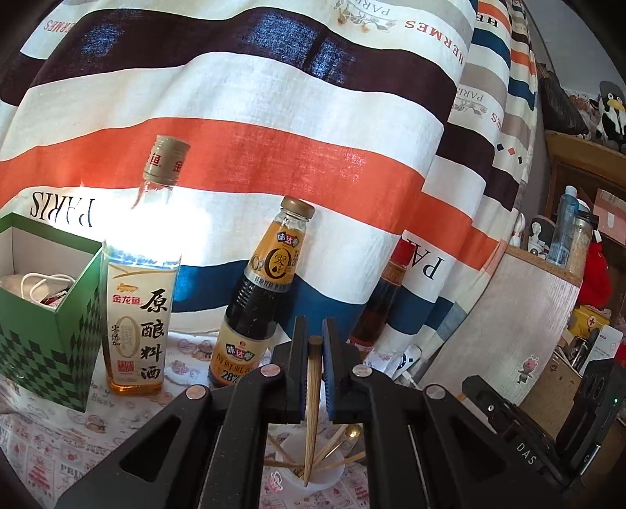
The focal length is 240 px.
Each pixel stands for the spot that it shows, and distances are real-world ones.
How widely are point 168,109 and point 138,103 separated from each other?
49 millimetres

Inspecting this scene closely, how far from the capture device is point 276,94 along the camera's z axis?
172 millimetres

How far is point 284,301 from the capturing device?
24.7 cm

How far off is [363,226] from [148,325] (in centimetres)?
20.6

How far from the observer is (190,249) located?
209 millimetres

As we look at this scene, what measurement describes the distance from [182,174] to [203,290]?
12.2 cm

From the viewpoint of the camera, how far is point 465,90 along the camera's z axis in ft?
0.82

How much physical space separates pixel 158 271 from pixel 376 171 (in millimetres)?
196

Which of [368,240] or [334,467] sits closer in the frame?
[368,240]

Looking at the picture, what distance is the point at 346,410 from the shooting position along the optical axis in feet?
0.20

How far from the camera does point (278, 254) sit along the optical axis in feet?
0.72

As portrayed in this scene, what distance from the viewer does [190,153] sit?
17.0 centimetres

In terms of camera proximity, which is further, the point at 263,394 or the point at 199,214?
the point at 199,214

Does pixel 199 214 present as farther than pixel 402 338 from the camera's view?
No

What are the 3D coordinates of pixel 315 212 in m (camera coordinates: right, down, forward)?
(0.004, -0.049, 0.235)

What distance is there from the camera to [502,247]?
31.3 cm

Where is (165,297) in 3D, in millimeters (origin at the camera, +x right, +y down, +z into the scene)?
(-118, 29, 167)
